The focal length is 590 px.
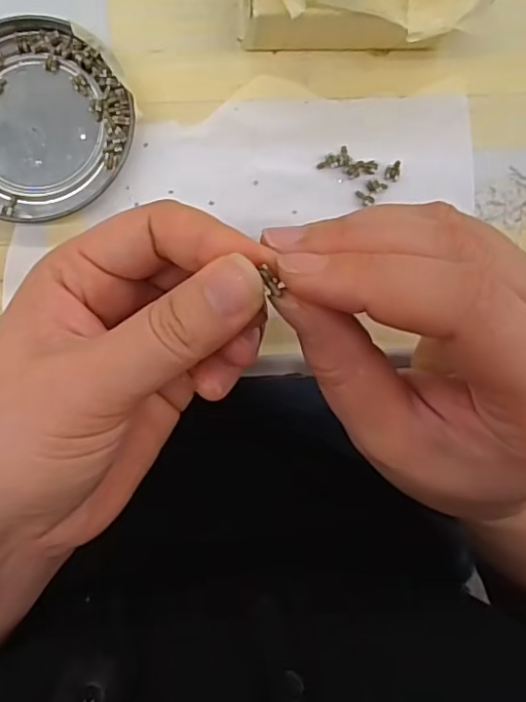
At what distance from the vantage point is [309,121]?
227 millimetres

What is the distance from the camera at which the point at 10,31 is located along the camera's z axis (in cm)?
20.8

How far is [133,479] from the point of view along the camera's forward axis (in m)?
0.20

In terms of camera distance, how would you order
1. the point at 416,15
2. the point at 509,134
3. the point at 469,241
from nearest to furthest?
the point at 469,241 → the point at 416,15 → the point at 509,134

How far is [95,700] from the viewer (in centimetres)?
18.2

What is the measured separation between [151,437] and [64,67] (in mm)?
147

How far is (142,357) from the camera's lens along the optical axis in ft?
0.49

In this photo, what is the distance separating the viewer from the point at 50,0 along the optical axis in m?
0.21

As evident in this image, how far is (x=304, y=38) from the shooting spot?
0.656 ft

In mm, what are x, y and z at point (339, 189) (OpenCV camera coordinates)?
(30, -65, 232)

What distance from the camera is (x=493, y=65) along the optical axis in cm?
23.2

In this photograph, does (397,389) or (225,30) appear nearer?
(397,389)

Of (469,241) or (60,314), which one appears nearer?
(469,241)

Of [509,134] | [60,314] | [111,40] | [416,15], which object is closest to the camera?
[60,314]

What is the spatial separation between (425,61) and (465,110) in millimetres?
25

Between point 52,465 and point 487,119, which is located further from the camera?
point 487,119

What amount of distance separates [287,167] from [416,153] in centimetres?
5.2

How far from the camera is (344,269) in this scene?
0.14 m

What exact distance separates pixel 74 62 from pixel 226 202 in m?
0.08

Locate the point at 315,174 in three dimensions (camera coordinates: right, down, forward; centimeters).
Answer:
(2.1, -7.2, 23.0)

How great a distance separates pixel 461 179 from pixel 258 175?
0.267ft

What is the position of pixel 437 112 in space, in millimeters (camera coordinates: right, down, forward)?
(71, -97, 233)

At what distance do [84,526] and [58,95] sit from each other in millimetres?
160
